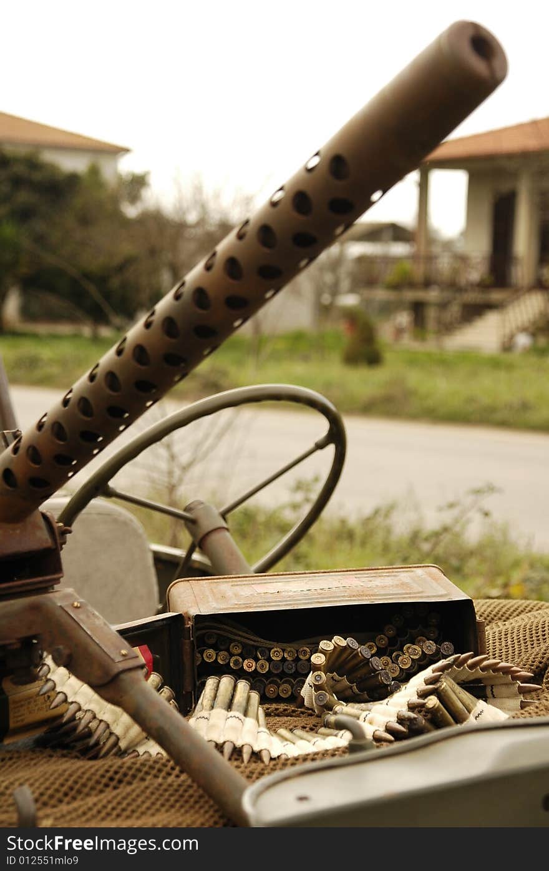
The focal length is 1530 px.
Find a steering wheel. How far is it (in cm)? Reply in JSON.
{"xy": [206, 410], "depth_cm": 172.1}
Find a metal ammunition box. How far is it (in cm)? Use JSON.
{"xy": [317, 607], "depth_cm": 161.7}
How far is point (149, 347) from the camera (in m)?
1.467
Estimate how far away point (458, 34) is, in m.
1.418
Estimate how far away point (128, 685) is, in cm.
150.6
